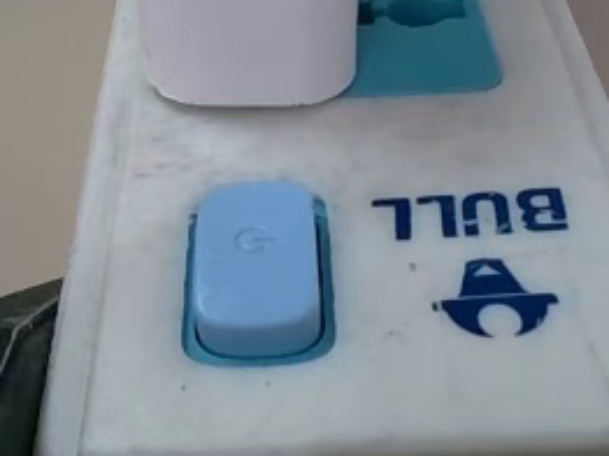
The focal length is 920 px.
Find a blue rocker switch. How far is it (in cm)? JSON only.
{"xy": [254, 271], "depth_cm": 7.6}
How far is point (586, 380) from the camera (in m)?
0.071
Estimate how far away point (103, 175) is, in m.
0.090
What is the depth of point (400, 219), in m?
0.083
